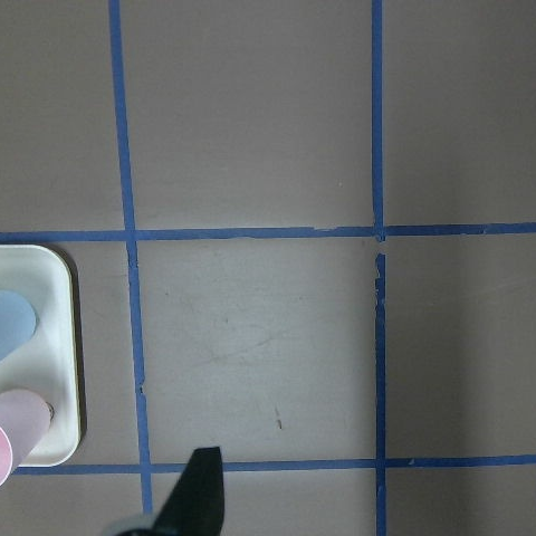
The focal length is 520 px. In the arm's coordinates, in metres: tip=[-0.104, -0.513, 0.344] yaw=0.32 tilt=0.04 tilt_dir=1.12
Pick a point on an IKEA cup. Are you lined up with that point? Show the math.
IKEA cup: at (6, 315)
Going straight down, the gripper lands at: (344, 297)
Offset right in the image ≈ -0.301 m
Offset up in the image ≈ -0.001 m
Image right, in the arm's axes = (cos(yaw), sin(yaw)) = (cos(0.32), sin(0.32)) = (0.949, 0.315)
Image up, in the arm's axes = (-sin(yaw), cos(yaw)) = (-0.315, 0.949)
Move = offset right · image right + offset up · image up = -0.301 · (0.949, 0.315) + (-0.001) · (-0.315, 0.949) = (-0.285, -0.096) m
Goal = tip + move = (-0.104, -0.513) + (-0.285, -0.096) = (-0.389, -0.609) m
Distance to move = √((-0.285)² + (-0.096)²) = 0.301 m
Lined up (within 0.02 m)? 0.301 ≥ 0.02, so no
